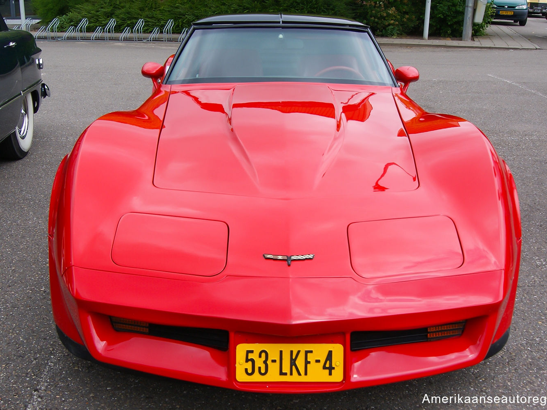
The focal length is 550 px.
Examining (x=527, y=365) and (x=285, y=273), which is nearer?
(x=285, y=273)

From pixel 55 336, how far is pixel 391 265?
1.47 meters

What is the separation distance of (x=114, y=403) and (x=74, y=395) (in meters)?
0.16

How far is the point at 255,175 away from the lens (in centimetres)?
206

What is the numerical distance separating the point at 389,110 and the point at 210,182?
111 cm

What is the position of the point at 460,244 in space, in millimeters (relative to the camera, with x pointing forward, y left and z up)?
(1832, -627, -133)

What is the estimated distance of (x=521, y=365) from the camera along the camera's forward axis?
2.17 metres

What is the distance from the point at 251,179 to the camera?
2043 millimetres

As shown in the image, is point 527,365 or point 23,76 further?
point 23,76

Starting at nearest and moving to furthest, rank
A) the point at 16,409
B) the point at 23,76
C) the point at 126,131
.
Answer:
the point at 16,409 → the point at 126,131 → the point at 23,76

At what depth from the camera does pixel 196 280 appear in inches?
67.2

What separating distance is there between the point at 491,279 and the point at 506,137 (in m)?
4.26

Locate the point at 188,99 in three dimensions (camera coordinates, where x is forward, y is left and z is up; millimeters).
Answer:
(2808, 430, 539)

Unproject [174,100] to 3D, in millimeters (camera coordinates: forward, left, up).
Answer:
(2801, 501, 529)

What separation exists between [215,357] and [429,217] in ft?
2.87

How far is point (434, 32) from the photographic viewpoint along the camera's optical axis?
16734mm

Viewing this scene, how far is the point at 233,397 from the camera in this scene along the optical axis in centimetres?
200

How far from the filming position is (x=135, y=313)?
1680mm

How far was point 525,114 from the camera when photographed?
660cm

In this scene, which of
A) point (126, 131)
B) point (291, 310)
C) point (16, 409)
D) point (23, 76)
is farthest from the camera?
point (23, 76)

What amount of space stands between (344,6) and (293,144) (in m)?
14.9

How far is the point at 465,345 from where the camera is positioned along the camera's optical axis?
176 cm

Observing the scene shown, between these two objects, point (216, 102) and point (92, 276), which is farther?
point (216, 102)
